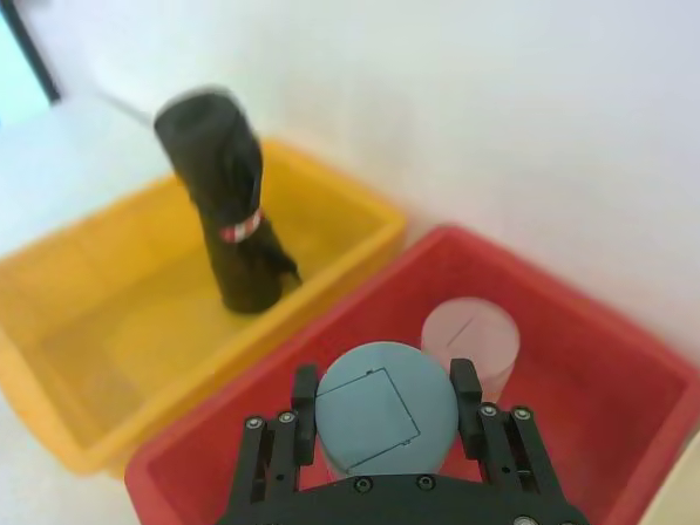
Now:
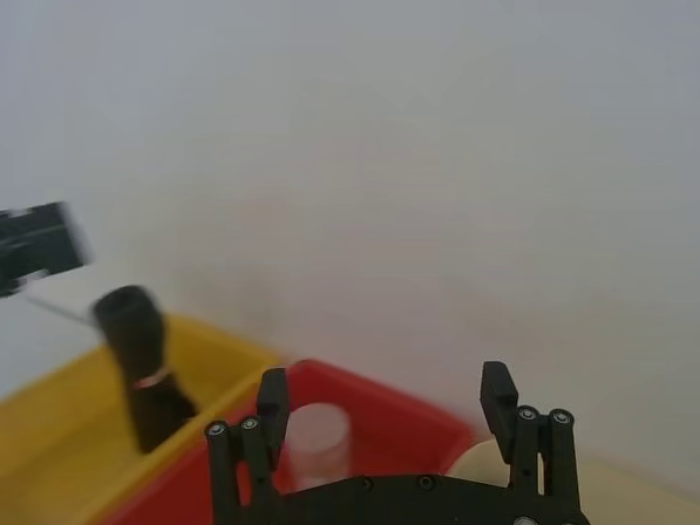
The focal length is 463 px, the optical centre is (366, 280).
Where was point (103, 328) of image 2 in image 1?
[170, 156]
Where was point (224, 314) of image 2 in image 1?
[336, 144]
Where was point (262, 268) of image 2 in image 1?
[401, 77]
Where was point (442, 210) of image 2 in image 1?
out of view
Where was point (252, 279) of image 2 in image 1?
[384, 94]
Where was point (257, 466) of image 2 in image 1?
on the gripper
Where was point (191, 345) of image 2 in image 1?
[291, 181]
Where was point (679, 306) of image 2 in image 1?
out of view
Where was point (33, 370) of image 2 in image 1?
[112, 190]
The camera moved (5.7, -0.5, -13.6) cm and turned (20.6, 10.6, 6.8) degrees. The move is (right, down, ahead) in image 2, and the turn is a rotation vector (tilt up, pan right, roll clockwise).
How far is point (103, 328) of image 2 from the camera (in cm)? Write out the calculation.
In image 1: (170, 156)
Lens distortion: small
Without the rotation = (170, 156) rotated by (-20.6, -10.6, -6.8) degrees = (60, 353)
Parallax in x = 60 - 103 = -43 px
Pixels from centre = 60 - 366 = -306 px
Depth = (focal length * move right - pixels from centre * move ahead) / parallax = (463 * 5.7 - (-306) * (-13.6)) / (-43) = (2639.1 - 4161.6) / (-43) = -1522.5 / (-43) = 35.4 cm
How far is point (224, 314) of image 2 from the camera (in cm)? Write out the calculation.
In image 1: (336, 144)
Lens distortion: small
Without the rotation = (336, 144) rotated by (-20.6, -10.6, -6.8) degrees = (244, 322)
Parallax in x = 244 - 224 = 20 px
Pixels from centre = 244 - 366 = -122 px
Depth = (focal length * move right - pixels from centre * move ahead) / parallax = (463 * 5.7 - (-122) * (-13.6)) / 20 = (2639.1 - 1659.2) / 20 = 979.9 / 20 = 49.0 cm
